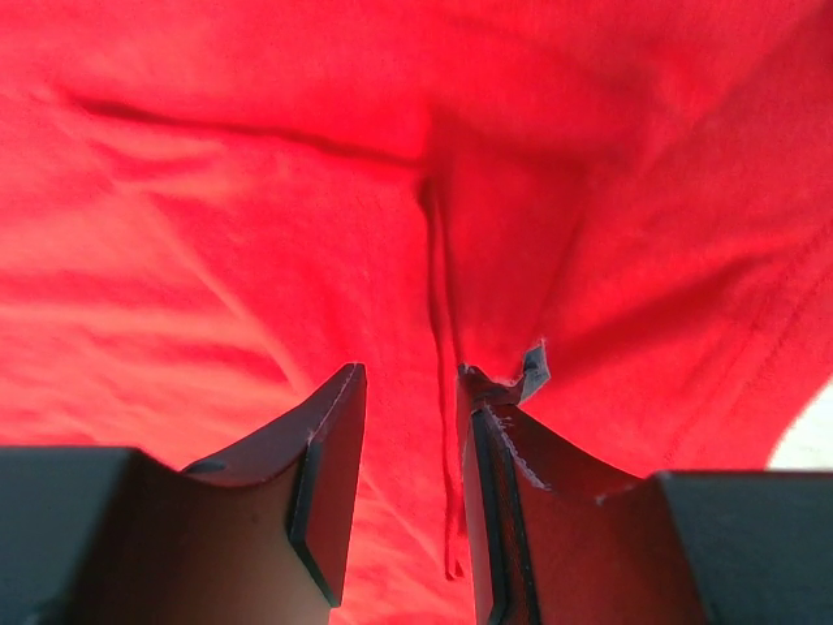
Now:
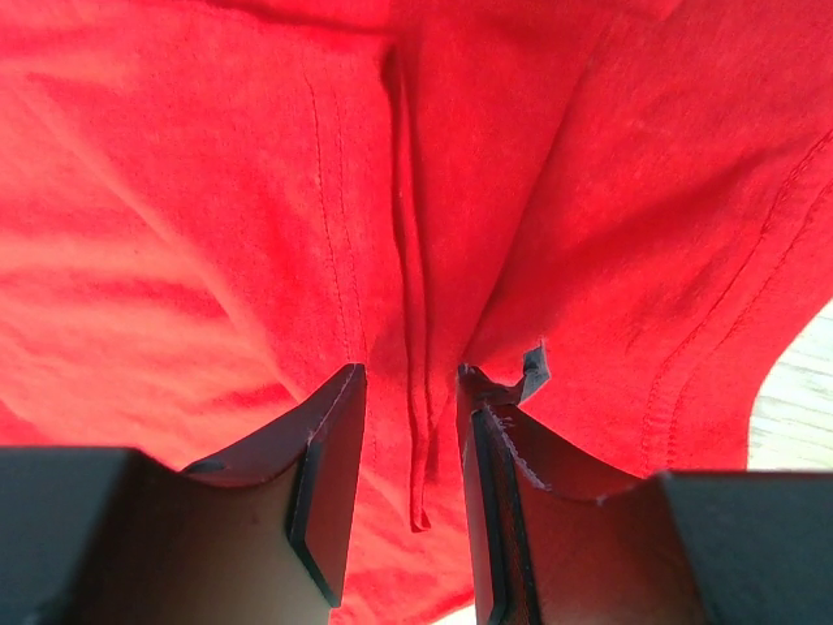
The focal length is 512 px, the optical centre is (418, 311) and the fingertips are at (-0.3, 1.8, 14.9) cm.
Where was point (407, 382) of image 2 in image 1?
[442, 443]
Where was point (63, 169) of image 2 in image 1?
[160, 257]
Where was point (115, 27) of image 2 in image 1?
[211, 158]
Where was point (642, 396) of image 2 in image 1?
[655, 464]
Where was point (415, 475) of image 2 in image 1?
[450, 528]
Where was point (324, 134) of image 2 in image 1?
[372, 239]
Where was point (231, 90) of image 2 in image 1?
[299, 204]
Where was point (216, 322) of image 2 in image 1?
[277, 384]
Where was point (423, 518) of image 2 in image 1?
[457, 568]
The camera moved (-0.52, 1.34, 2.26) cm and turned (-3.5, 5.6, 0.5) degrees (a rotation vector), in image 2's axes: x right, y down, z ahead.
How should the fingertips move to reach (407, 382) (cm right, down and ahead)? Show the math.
Same point in image 1: (442, 443)
Lens distortion: small
Without the rotation = (442, 443) rotated by (3.5, -5.6, -0.5) degrees = (393, 410)
Shift in y = 410 - 382 = 28 px
Pixels from centre = 410 - 311 = 99 px
Depth = (focal length * move down - pixels from centre * move ahead) / shift = (512 * 1.34 - 99 * 2.26) / 28 = (686.08 - 223.74) / 28 = 462.34 / 28 = 16.5 cm
Right of the camera = (x - centre x) * depth / focal length = (407 - 418) * 16.5 / 512 = -0.4 cm
Down from the camera = (y - centre y) * depth / focal length = (382 - 311) * 16.5 / 512 = 2.3 cm
From the fingertips = (right, down, depth) - fingertips = (-0.4, 2.3, 16.5) - (-0.3, 1.8, 14.9) = (-0.1, 0.5, 1.6) cm
If I closed now, would that point be between the fingertips? maybe
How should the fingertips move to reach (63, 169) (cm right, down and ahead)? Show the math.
Same point in image 1: (160, 257)
Lens distortion: small
Without the rotation = (160, 257) rotated by (3.5, -5.6, -0.5) degrees = (91, 224)
Shift in y = 224 - 169 = 55 px
Pixels from centre = 224 - 311 = -87 px
Depth = (focal length * move down - pixels from centre * move ahead) / shift = (512 * 1.34 - (-87) * 2.26) / 55 = (686.08 - (-196.62)) / 55 = 882.7 / 55 = 16.0 cm
Right of the camera = (x - centre x) * depth / focal length = (63 - 418) * 16.0 / 512 = -11.1 cm
Down from the camera = (y - centre y) * depth / focal length = (169 - 311) * 16.0 / 512 = -4.4 cm
From the fingertips = (right, down, depth) - fingertips = (-11.1, -4.4, 16.0) - (-0.3, 1.8, 14.9) = (-10.8, -6.2, 1.1) cm
If I closed now, would that point be between the fingertips? no
